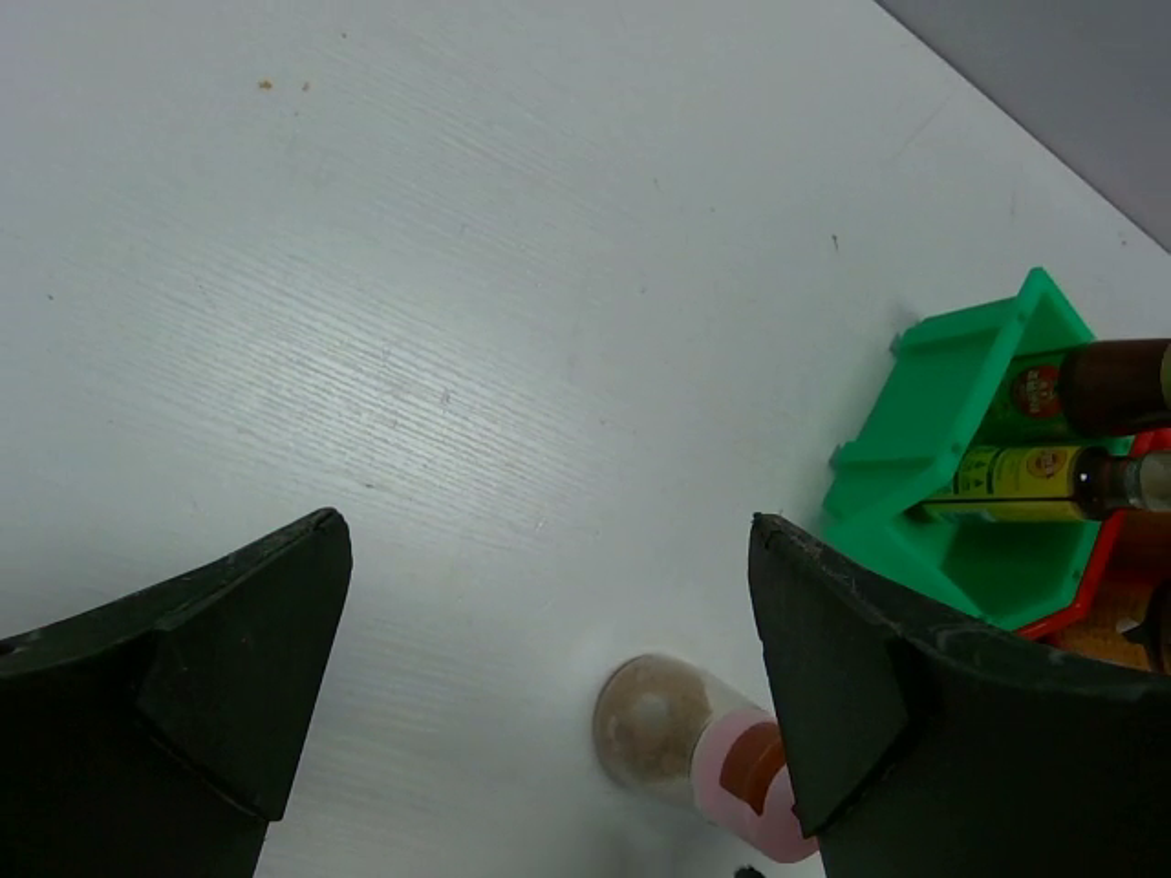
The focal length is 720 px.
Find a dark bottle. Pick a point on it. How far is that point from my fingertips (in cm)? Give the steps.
Where the fingertips would meet: pixel (545, 526), depth ~ 14.9 cm
Dark bottle: pixel (1067, 483), depth ~ 34.5 cm
Forward = object depth - fingertip depth = 34.5 - 14.9 = 19.6 cm
Right of the fingertips ~ 24.6 cm
Down from the fingertips ~ 0.2 cm
Distance = sqrt(forward**2 + right**2 + down**2) = sqrt(19.6**2 + 24.6**2 + 0.2**2) = 31.5 cm
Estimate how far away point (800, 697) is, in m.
0.113
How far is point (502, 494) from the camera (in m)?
0.334
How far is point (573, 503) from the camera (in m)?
0.348
